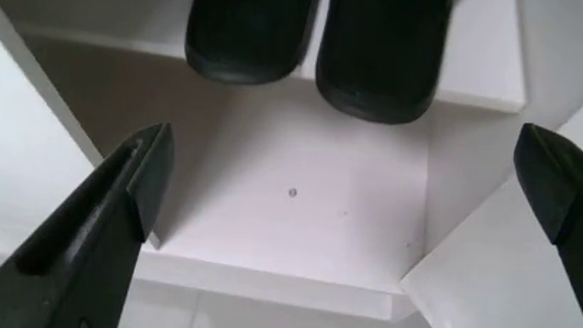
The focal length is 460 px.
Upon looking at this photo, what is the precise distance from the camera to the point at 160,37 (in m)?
0.279

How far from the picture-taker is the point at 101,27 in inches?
11.15

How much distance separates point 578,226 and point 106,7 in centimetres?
28.1

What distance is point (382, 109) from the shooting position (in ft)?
0.776

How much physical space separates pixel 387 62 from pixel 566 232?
0.156m

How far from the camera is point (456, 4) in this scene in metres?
0.269

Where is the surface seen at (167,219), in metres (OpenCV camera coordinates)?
(-0.109, 0.049, 0.416)

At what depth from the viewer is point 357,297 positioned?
0.500 metres

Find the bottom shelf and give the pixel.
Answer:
(290, 214)

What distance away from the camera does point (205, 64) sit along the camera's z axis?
0.255 metres

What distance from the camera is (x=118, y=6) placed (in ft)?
0.949

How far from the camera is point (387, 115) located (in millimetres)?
238

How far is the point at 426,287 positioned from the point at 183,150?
0.254 m

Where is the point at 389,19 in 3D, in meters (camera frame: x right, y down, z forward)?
(0.055, -0.080, 0.252)

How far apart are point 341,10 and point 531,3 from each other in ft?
0.352
